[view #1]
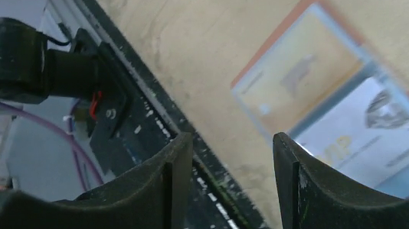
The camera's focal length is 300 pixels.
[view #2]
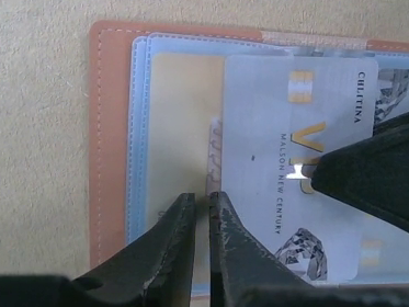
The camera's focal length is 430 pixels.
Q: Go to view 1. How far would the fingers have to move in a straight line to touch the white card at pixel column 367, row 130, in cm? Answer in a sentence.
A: From the fingertips, the distance to the white card at pixel column 367, row 130 comes to 8.8cm.
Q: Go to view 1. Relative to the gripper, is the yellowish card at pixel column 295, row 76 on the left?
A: No.
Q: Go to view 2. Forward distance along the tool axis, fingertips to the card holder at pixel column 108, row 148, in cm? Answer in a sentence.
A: Measured along the approach axis, the fingertips are short of the card holder at pixel column 108, row 148 by 1.5cm.
